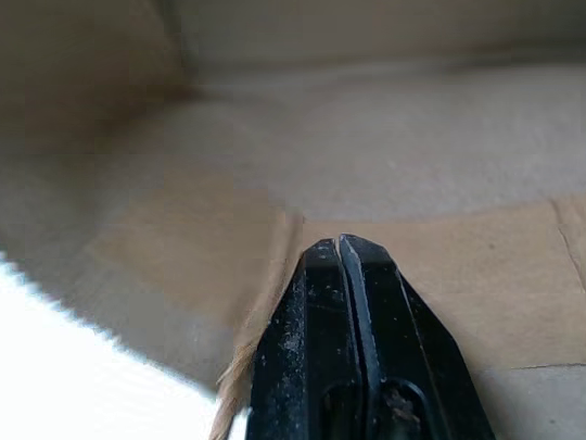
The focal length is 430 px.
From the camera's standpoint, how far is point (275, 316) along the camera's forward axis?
0.069 metres

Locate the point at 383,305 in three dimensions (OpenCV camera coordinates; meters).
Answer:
(0.015, 0.014, 0.071)

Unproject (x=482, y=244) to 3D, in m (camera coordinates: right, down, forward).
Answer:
(0.050, 0.007, 0.113)

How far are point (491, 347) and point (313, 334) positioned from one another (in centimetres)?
4.7

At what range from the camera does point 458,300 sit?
101mm

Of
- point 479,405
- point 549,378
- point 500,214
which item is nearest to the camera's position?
point 479,405

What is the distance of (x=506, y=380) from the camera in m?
0.083

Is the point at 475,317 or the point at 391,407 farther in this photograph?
the point at 475,317

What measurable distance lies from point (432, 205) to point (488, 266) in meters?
0.029

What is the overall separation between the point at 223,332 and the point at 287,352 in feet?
0.097

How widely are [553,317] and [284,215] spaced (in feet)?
0.245

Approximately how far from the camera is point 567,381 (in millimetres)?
82

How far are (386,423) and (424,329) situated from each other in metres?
0.016

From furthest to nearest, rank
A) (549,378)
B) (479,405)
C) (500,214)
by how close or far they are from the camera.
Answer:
(500,214) > (549,378) > (479,405)

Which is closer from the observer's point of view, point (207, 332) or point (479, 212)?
point (207, 332)

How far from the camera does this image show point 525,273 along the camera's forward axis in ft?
0.339

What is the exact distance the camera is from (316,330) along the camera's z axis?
0.216 feet

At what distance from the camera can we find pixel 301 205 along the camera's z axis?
0.138 meters

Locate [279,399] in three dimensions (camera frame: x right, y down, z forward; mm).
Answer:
(-2, 24, 58)

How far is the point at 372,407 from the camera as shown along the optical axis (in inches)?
2.34

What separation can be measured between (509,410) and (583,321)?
30 mm

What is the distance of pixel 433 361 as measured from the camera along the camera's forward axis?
0.063 metres
